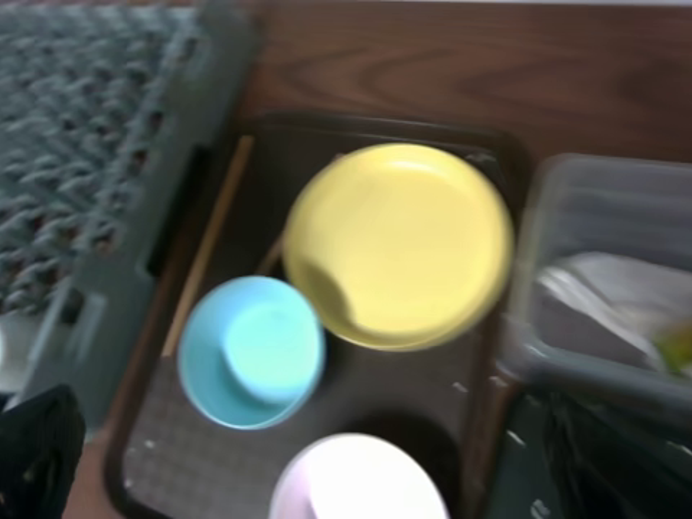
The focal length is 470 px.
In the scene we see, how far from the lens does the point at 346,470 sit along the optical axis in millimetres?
350

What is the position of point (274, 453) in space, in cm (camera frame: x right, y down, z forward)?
(-5.9, 15.9, 38.1)

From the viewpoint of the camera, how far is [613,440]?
0.08 m

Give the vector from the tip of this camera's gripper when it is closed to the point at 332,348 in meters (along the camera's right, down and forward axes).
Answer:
(-0.004, 0.041, 0.305)

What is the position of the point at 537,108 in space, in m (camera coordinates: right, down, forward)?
(0.172, -0.137, 0.437)

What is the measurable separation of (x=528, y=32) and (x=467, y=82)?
77 mm

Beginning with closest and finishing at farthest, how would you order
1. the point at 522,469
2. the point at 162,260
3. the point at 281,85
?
the point at 522,469 < the point at 162,260 < the point at 281,85

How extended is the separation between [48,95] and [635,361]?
0.67m

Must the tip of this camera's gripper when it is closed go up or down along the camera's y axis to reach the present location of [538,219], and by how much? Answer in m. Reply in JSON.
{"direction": "up", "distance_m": 0.061}

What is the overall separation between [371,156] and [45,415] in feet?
1.25

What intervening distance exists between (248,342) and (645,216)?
321 millimetres

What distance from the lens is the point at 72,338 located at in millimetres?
379

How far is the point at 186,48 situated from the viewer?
0.44 metres

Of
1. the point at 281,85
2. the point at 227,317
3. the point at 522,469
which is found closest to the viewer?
the point at 522,469

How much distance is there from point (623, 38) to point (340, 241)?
1.039 feet

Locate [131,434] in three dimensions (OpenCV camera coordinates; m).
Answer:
(-0.195, 0.160, 0.410)

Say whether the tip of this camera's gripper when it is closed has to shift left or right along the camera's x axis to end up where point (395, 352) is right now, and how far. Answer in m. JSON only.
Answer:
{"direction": "right", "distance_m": 0.048}

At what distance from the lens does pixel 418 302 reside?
0.40 meters

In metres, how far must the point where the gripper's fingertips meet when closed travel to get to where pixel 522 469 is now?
0.30

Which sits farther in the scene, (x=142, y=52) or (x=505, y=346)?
(x=142, y=52)

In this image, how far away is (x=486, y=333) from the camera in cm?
37.8

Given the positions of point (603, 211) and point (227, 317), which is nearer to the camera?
point (603, 211)

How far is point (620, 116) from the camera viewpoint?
420 mm

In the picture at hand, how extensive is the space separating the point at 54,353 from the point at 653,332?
448mm

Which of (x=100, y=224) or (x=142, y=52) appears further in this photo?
(x=142, y=52)

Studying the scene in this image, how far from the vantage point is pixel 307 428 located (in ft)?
1.25

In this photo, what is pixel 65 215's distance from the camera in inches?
19.42
